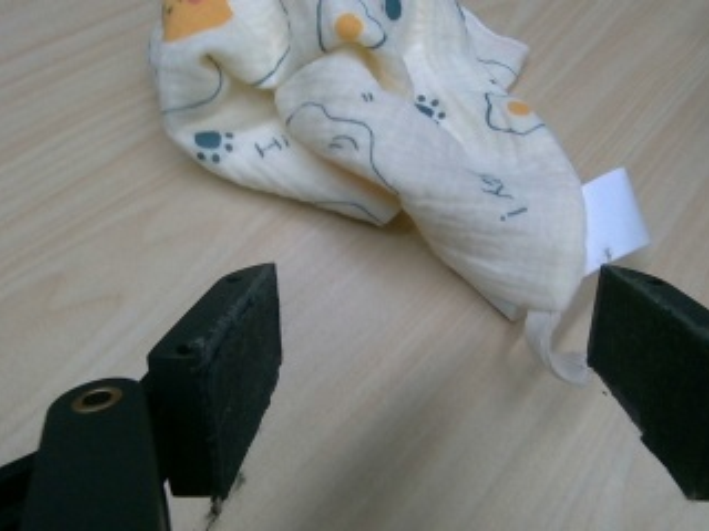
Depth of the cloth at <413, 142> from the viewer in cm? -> roughly 16.0 cm
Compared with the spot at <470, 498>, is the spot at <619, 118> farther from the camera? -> yes
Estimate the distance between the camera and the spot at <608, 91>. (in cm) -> roughly 22.5 cm
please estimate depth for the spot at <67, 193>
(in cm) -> roughly 19.0 cm
